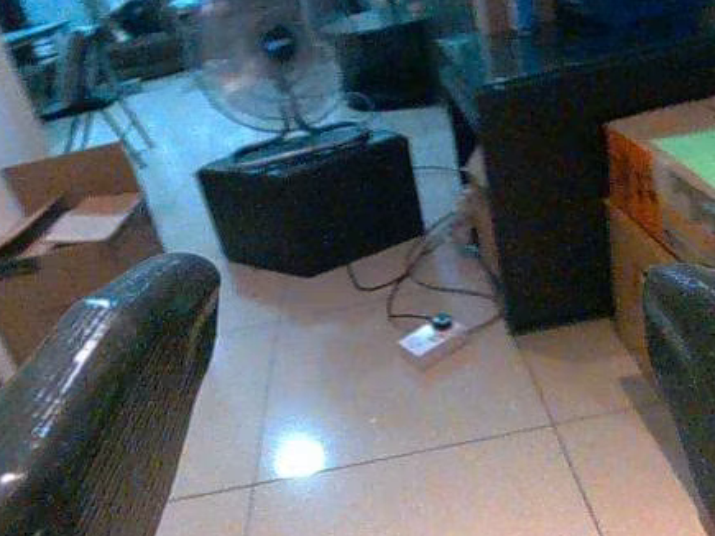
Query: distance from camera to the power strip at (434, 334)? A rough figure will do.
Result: Roughly 1.30 m.
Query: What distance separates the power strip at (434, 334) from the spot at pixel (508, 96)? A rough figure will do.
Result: 0.49 m or so.
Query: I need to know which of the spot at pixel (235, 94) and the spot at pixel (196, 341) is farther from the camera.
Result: The spot at pixel (235, 94) is the farther one.
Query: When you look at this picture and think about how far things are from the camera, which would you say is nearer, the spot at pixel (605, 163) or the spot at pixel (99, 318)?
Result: Should be the spot at pixel (99, 318).
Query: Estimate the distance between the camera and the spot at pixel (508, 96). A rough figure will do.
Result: It's roughly 1.04 m from the lens.
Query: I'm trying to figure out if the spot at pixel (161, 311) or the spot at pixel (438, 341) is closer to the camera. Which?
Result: The spot at pixel (161, 311), it seems.
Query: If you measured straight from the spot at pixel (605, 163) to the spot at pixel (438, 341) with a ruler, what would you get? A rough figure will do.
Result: Close to 0.45 m.
